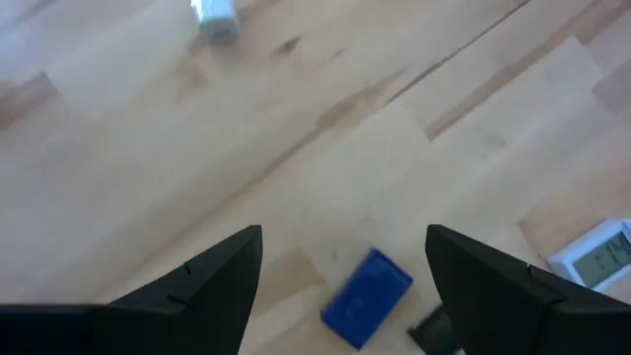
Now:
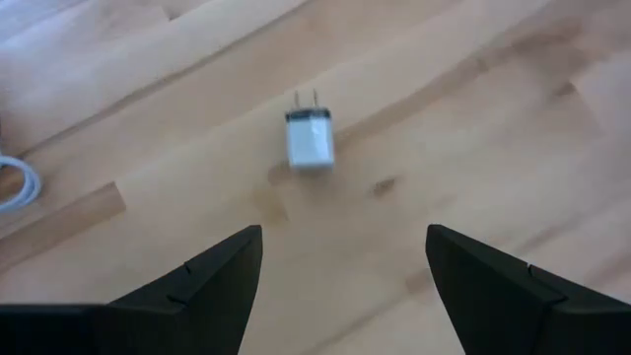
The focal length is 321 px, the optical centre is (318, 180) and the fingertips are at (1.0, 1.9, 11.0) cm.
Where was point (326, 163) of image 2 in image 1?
[229, 16]
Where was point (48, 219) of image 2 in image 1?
out of view
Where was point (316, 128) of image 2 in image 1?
out of view
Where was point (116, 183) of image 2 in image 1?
[46, 73]
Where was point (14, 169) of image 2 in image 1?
out of view
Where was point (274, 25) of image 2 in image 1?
out of view
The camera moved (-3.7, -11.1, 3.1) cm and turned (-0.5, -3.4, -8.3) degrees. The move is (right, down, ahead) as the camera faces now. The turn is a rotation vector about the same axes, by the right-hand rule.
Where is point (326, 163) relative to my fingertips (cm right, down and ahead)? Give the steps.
Same point in image 1: (229, 16)
Lens distortion: small
Without the rotation = (229, 16) rotated by (0.5, 3.4, 8.3) degrees = (273, 5)
Shift in y = 5 - 163 = -158 px
Pixels from centre = 5 - 180 = -175 px
Depth = (focal length * move down - pixels from centre * move ahead) / shift = (321 * (-11.1) - (-175) * 3.1) / (-158) = (-3563.1 - (-542.5)) / (-158) = -3020.6 / (-158) = 19.1 cm
Right of the camera = (x - centre x) * depth / focal length = (326 - 318) * 19.1 / 321 = 0.5 cm
Down from the camera = (y - centre y) * depth / focal length = (163 - 180) * 19.1 / 321 = -1.0 cm
From the fingertips = (right, down, depth) - fingertips = (0.5, -1.0, 19.1) - (1.0, 1.9, 11.0) = (-0.5, -2.9, 8.1) cm
Between the fingers? no
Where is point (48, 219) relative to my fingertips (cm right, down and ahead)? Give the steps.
Same point in image 1: out of view, so can't triangulate
Estimated depth ~ 21.0 cm
Right of the camera ~ -17.9 cm
Down from the camera ~ 2.6 cm
From the fingertips = (right, down, depth) - fingertips = (-17.9, 2.6, 21.0) - (1.0, 1.9, 11.0) = (-18.9, 0.7, 10.0) cm
Between the fingers? no
